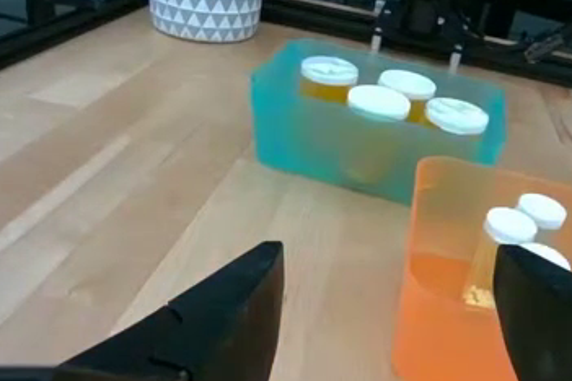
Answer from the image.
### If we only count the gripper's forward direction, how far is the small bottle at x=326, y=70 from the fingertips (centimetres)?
Around 31.6 centimetres forward.

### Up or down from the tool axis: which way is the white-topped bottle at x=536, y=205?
Move the gripper down.

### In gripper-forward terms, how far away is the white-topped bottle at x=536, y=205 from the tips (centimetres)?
Close to 17.2 centimetres.

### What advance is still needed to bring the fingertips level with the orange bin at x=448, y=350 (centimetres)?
I'd say 9.6 centimetres.

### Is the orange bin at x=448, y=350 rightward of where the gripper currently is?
yes

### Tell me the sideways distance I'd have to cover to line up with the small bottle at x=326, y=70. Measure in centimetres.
That's 2.4 centimetres left.

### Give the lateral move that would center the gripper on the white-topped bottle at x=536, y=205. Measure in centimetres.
Roughly 9.6 centimetres right.

